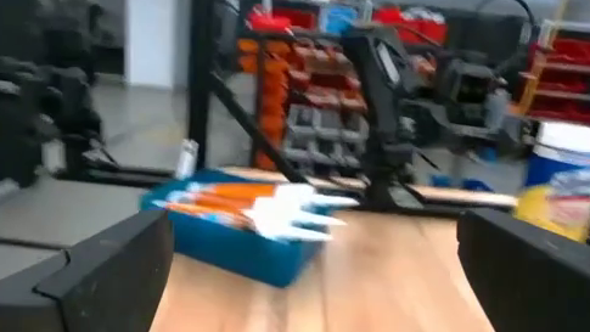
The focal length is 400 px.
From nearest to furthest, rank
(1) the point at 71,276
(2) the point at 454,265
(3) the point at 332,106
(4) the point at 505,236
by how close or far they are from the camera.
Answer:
(1) the point at 71,276 → (4) the point at 505,236 → (2) the point at 454,265 → (3) the point at 332,106

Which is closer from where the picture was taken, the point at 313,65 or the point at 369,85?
the point at 369,85

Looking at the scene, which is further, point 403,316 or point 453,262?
point 453,262

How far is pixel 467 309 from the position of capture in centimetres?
49.4

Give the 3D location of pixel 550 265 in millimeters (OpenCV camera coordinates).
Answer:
(47, 18, 74)

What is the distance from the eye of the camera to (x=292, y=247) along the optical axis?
1.628 feet

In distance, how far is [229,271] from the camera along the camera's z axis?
0.53m

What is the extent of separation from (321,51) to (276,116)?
509mm

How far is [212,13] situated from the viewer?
2.116 feet

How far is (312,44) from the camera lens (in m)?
2.34

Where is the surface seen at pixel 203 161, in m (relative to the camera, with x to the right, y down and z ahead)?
(-0.172, -0.010, 0.729)

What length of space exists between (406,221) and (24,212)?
7.943 feet

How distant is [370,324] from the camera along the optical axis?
452mm

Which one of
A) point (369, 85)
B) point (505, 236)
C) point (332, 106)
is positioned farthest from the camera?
point (332, 106)

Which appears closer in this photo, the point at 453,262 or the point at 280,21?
the point at 453,262

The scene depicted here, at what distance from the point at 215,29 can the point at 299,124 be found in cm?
163.5

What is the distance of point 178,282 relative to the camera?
19.43 inches

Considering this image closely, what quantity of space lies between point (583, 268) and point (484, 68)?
51.9cm

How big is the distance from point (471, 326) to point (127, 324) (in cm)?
47.6

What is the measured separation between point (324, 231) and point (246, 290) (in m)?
0.14

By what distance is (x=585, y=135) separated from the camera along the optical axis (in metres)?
0.60

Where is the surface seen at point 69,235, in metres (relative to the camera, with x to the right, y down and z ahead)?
(-1.213, 0.373, 2.053)

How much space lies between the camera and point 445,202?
2.589 ft
